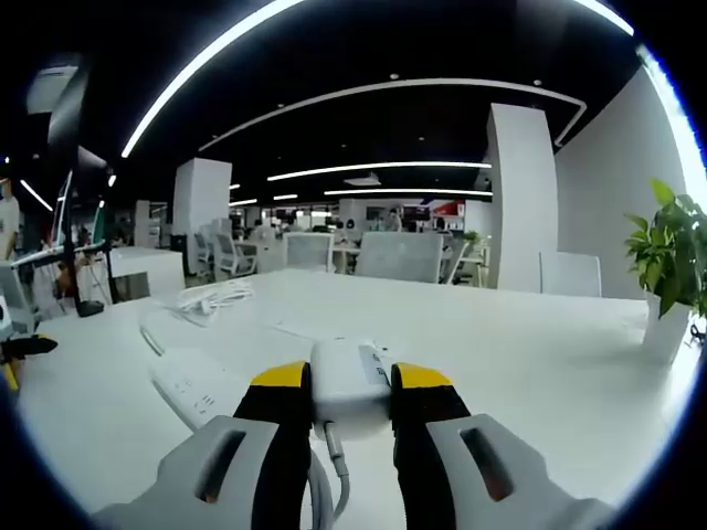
Q: Estimate depth: the point at (418, 266). [millimetres] A rough figure will do. Answer in JSON.
A: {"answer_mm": 1105}
Q: Which is nearer to us in this shot, the point at (545, 233) or the point at (372, 383)? Answer in JSON.
A: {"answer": "point at (372, 383)"}
Q: Determine whether the point at (432, 377) or the point at (339, 195) is closer to the camera. Answer in JSON.
A: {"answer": "point at (432, 377)"}
Q: Calculate the distance from the point at (212, 203) to the point at (432, 377). [millimetres] A rough figure will do. Answer in JSON.
A: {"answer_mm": 4961}
Q: Which of these is closer to the viewer: the point at (523, 378) or the point at (212, 203)? Answer in JSON.
A: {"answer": "point at (523, 378)"}
